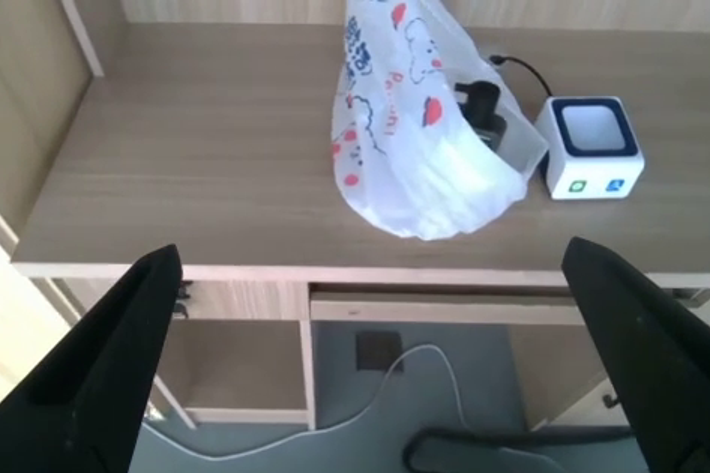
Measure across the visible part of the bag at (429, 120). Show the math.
Actual span ~ 22.4 cm
Edges: (332, 120), (526, 120)
Apparent span = 526 - 332 = 194 px
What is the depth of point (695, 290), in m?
0.585
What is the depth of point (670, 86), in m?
0.720
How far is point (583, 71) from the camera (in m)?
0.734
